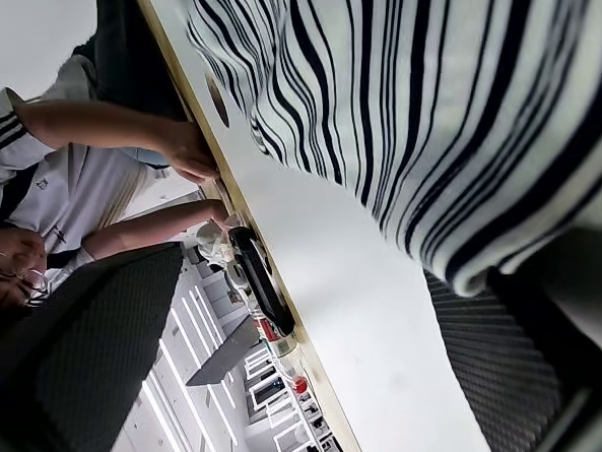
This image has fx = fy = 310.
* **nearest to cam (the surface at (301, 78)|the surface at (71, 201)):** The surface at (301, 78)
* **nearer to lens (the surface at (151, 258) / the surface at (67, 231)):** The surface at (151, 258)
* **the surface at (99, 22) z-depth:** 27.7 inches
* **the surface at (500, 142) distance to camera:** 2.5 inches
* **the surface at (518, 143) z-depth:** 2.3 inches
